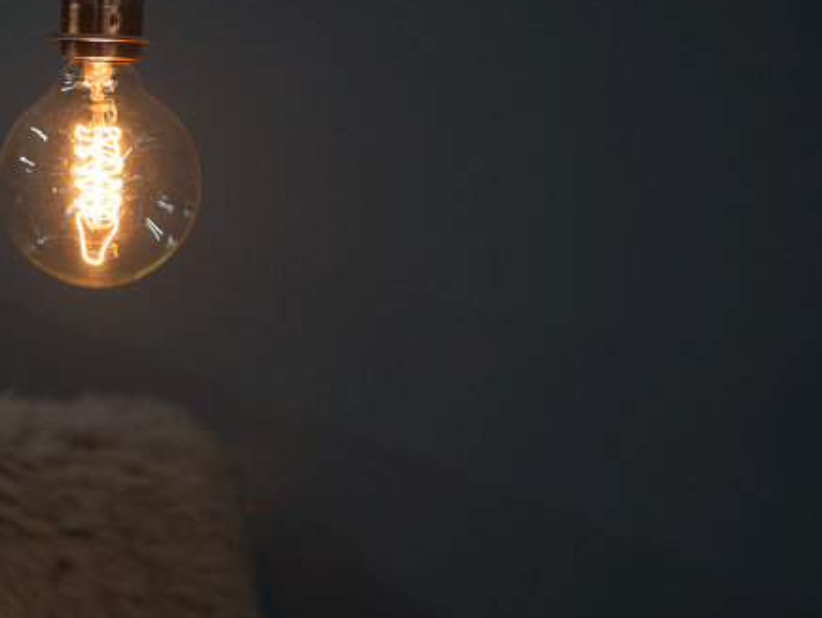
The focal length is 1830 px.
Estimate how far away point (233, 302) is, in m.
1.020
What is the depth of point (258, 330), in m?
1.019
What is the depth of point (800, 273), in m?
0.951
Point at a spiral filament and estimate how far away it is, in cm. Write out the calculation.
Pixel: (97, 169)
Opposite edges: (95, 264), (101, 63)
Size in the image = √((101 - 95)² + (264 - 63)²) = 201 px
Actual size ≈ 9.4 cm
Distance from the camera = focal length × actual size / size in the image = 1830 × 9.4 / 201 = 85.6 cm
